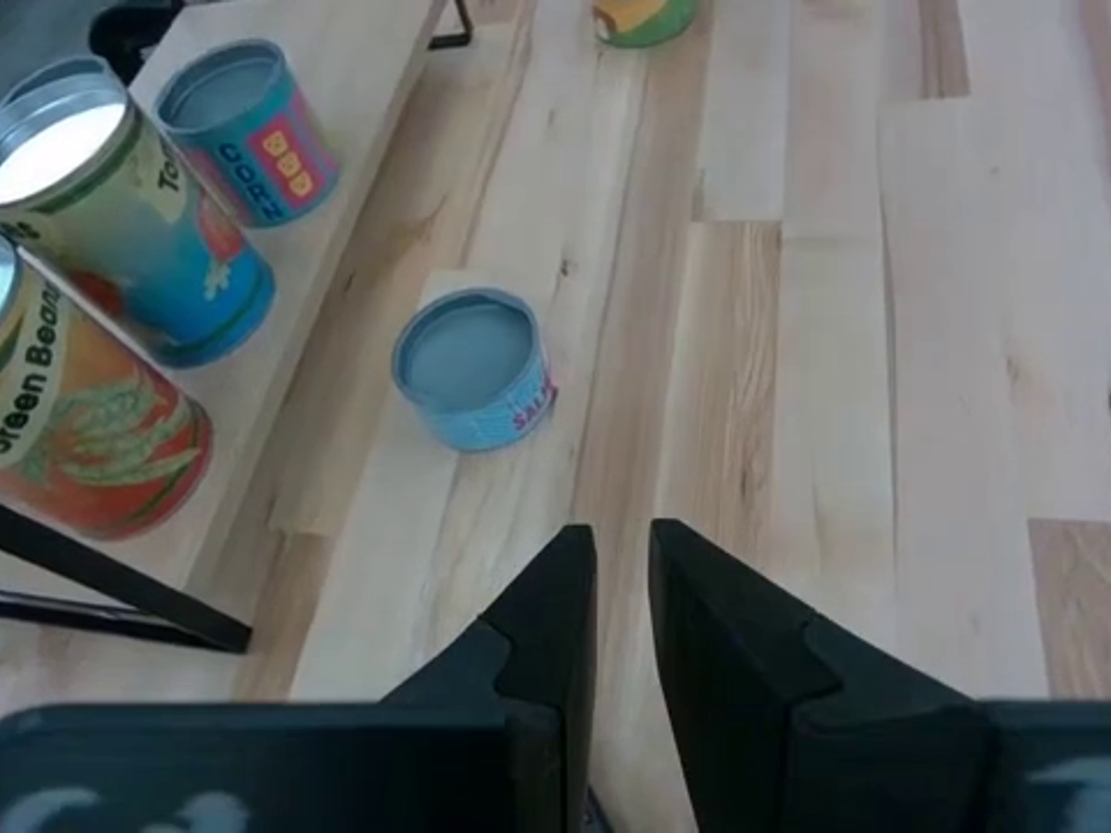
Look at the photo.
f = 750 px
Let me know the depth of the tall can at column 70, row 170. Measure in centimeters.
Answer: 25.2 centimeters
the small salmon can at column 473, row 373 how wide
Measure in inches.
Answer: 2.4 inches
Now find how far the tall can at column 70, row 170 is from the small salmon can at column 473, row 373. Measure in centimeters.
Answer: 16.1 centimeters
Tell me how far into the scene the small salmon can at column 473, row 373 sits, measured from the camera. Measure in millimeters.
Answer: 322 millimeters
